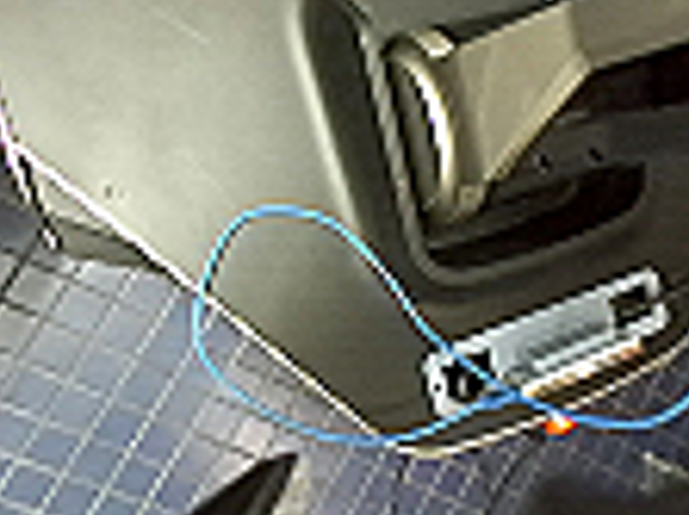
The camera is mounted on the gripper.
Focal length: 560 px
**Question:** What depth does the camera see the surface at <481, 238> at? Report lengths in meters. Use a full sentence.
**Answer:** The camera sees the surface at <481, 238> at a depth of 0.45 meters.

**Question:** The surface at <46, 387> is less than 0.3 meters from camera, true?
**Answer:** Nope

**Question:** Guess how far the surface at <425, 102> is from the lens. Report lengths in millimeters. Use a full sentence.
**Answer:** Looking through the camera, the surface at <425, 102> is about 321 millimeters away.

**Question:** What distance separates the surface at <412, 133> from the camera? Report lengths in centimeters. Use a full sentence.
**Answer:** From the lens, the surface at <412, 133> is about 35 centimeters away.

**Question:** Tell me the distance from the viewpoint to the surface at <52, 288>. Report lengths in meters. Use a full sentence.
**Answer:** The distance from the camera to the surface at <52, 288> is 0.63 meters.

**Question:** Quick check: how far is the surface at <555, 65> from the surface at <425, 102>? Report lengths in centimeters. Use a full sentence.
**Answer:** The Euclidean distance from the surface at <555, 65> to the surface at <425, 102> measures 10 centimeters.

